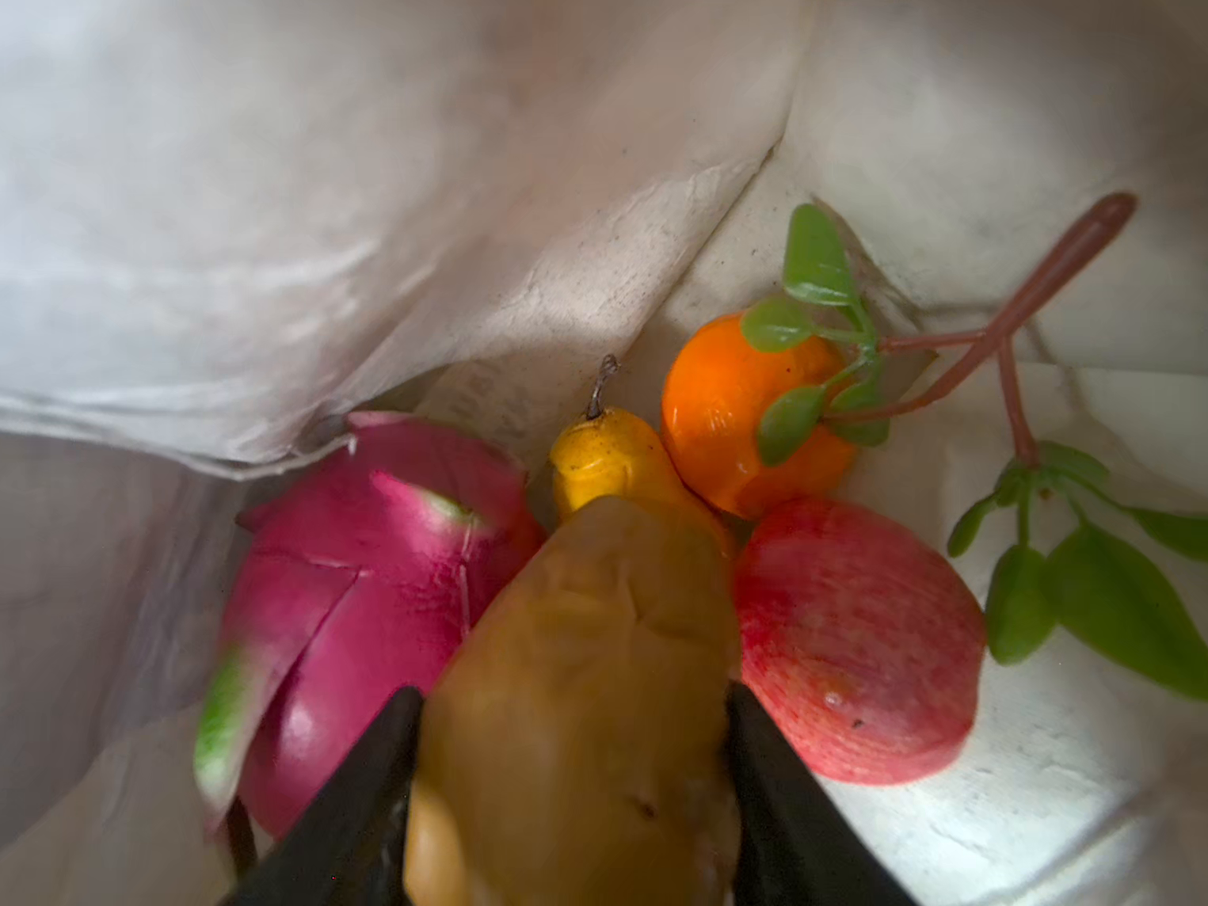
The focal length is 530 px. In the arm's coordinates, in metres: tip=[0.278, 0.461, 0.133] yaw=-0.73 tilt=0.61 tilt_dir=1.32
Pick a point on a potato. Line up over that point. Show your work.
Potato: pixel (588, 614)
Spot straight below the gripper: (559, 718)
Error right in the picture ≈ 0.007 m
Error up in the picture ≈ 0.020 m
Picture right, in the arm's axes = (cos(yaw), sin(yaw)) = (cos(-0.73), sin(-0.73)) = (0.745, -0.667)
Picture up, in the arm's axes = (-sin(yaw), cos(yaw)) = (0.667, 0.745)
Move = error right × picture right + error up × picture up = 0.007 × (0.745, -0.667) + 0.020 × (0.667, 0.745) = (0.019, 0.010) m
New position = tip + move = (0.278, 0.461) + (0.019, 0.010) = (0.297, 0.471) m
Length of the move = √(0.019² + 0.010²) = 0.021 m
Lined up before the move (within 0.02 m)? 0.021 ≥ 0.02, so no
